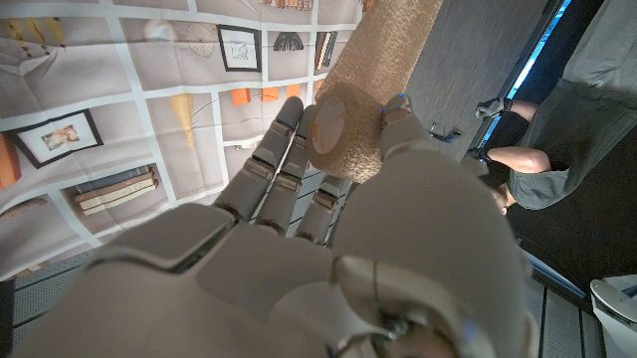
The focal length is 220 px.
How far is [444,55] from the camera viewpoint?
172.9cm

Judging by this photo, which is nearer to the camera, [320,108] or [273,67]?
[320,108]

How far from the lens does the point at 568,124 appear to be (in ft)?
3.582

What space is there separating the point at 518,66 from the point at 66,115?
2.145 meters

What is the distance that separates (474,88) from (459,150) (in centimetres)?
44.6

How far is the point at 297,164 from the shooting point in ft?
0.422

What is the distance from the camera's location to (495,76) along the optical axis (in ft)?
5.103

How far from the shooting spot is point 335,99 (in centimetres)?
12.0

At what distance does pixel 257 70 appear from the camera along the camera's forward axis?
64.0 cm

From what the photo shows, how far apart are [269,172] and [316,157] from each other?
0.093 feet

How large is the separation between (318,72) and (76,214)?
0.762 meters

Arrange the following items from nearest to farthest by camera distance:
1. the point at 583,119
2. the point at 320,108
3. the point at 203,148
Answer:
the point at 320,108 → the point at 203,148 → the point at 583,119

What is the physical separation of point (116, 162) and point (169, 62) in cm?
25.5

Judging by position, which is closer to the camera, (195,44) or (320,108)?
(320,108)

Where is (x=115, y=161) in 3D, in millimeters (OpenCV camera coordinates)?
(-487, -54, 523)

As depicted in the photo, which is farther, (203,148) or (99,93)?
(203,148)

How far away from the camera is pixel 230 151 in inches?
27.70

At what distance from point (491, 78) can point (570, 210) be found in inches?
38.22

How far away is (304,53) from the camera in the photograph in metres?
0.717

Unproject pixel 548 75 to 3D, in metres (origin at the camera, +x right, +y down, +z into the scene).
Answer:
(1.424, -0.647, 1.392)

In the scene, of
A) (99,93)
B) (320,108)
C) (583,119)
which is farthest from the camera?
(583,119)

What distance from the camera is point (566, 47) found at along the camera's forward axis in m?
1.313

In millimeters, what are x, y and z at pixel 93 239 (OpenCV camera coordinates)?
(-578, 123, 558)
